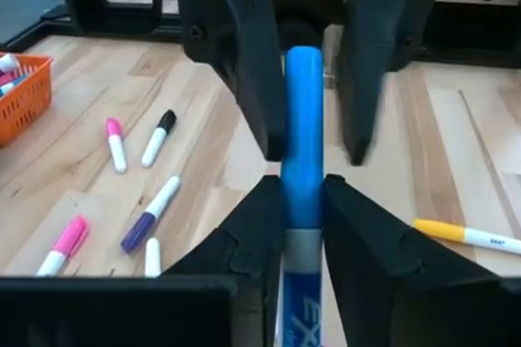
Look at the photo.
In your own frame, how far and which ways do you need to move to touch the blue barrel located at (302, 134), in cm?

Head 0.1 cm left, 1.7 cm up and 0.1 cm forward.

